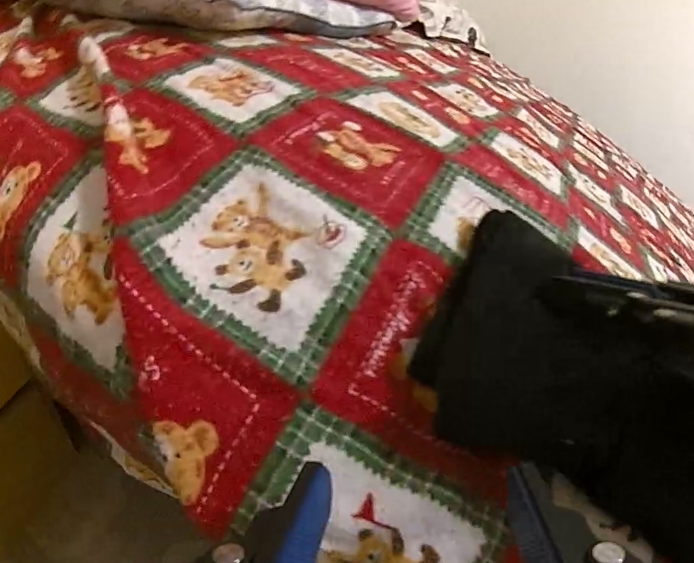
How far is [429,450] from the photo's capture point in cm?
14.6

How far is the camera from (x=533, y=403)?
0.496ft

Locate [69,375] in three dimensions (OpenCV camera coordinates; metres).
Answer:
(-0.126, 0.034, 0.160)

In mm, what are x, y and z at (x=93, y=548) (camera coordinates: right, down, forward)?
(-419, 379, 487)

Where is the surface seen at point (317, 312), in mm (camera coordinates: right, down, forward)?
(-11, 12, 167)

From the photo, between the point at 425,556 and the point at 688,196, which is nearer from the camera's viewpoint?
the point at 425,556

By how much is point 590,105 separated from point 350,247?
230.0 cm

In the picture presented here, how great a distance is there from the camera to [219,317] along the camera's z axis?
0.154 meters

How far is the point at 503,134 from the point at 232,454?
398 mm

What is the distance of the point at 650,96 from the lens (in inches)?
67.13

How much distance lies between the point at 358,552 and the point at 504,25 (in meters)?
2.376

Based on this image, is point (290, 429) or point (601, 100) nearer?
point (290, 429)

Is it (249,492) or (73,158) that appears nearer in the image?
(249,492)

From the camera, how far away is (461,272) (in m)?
0.196

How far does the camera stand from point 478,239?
0.672 ft

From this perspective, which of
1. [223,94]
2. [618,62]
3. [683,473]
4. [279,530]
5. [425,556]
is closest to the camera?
[279,530]

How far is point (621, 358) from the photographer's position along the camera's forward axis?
168 millimetres

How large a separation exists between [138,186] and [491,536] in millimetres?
202

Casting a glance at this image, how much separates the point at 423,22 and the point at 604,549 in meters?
0.995

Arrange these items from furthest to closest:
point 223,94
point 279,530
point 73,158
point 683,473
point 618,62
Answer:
point 618,62 → point 223,94 → point 73,158 → point 683,473 → point 279,530

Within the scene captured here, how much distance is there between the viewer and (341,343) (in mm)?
162

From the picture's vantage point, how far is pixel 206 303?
156 millimetres

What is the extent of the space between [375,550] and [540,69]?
236.3cm
